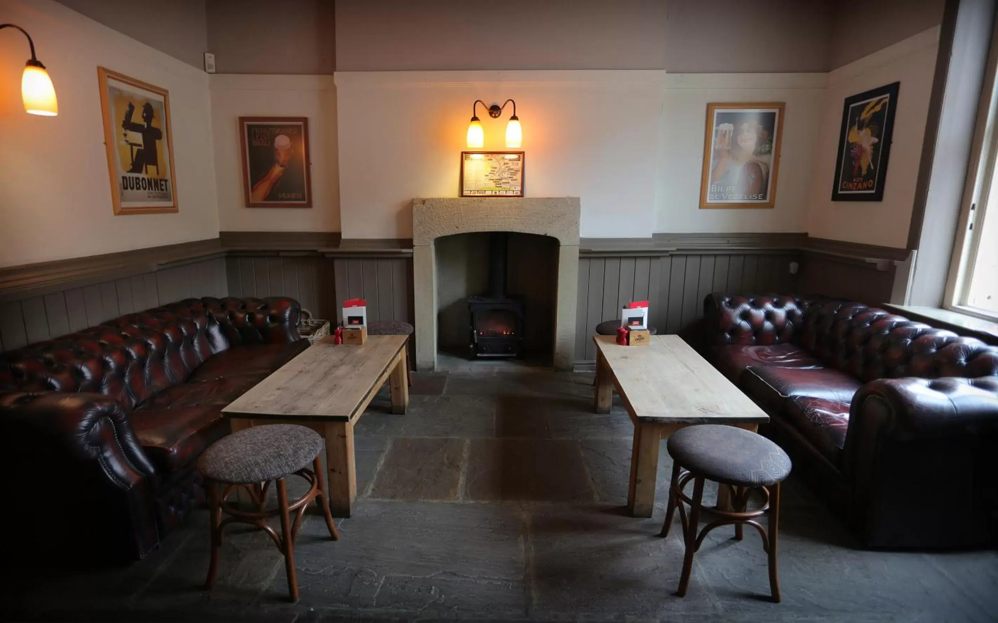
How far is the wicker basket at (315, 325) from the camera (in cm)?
448.8
